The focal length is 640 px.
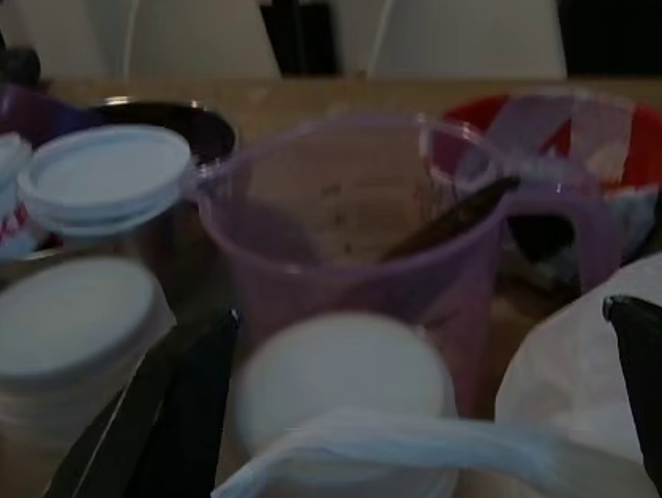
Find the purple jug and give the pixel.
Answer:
[353, 234]

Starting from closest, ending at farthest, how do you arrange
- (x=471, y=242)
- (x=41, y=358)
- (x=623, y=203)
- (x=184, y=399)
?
(x=184, y=399) < (x=41, y=358) < (x=471, y=242) < (x=623, y=203)

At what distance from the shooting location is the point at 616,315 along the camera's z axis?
10.5 centimetres

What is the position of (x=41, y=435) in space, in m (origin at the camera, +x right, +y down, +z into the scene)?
(-0.073, 0.047, 0.170)

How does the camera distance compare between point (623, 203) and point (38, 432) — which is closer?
point (38, 432)

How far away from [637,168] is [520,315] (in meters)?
0.13

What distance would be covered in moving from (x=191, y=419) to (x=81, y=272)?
0.12 meters

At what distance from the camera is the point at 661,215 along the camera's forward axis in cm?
33.7

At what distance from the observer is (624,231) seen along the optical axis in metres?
0.33

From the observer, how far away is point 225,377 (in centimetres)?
9.9

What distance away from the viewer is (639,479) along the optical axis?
0.314 ft

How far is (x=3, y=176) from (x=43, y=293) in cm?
19.1

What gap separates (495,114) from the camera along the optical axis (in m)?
0.43

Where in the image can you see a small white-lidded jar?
(345, 369)

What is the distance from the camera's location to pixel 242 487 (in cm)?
9.6

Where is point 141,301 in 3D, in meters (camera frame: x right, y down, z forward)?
(-0.051, 0.014, 0.178)

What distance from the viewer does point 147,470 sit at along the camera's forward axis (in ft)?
0.24

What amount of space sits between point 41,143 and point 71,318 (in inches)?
10.55
